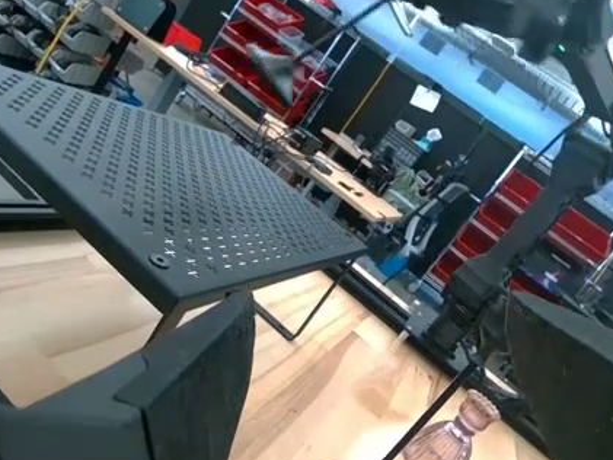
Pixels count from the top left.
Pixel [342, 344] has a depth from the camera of 602 mm.
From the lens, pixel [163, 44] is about 2600 mm away.
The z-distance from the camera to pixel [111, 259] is 220 mm.
